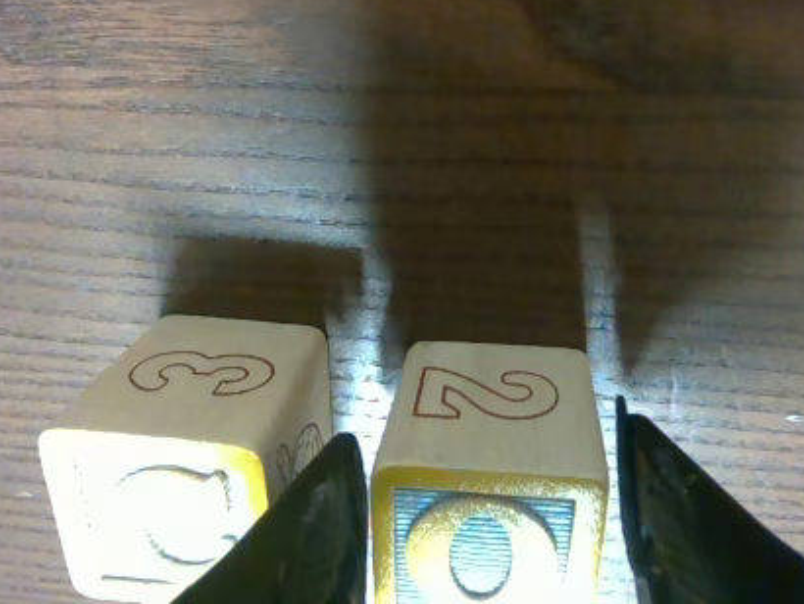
Horizontal alignment with the block at pixel (195,428) requires moving which way, left or right?

Left

In the picture from the camera on the wrist, what's the up/down difference between the block at pixel (195,428) and the gripper's direction line?

1.7cm up

Estimate the distance between the camera and the block at pixel (195,428).

8.0cm

